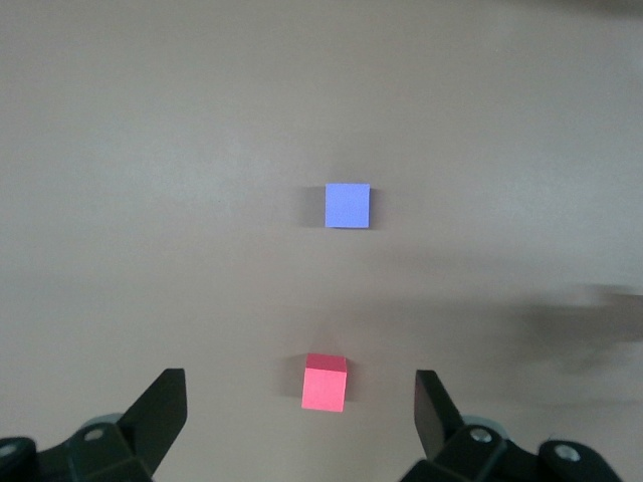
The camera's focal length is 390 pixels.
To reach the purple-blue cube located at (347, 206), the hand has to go right.
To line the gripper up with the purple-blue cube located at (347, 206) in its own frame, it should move 4 cm right and 8 cm up.
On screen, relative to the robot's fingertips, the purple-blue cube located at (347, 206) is higher.
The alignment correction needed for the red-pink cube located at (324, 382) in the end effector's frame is 1 cm right and 17 cm down.
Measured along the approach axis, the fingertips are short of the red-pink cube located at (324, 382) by 38 cm.
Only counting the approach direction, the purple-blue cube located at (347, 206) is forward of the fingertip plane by 38 cm.
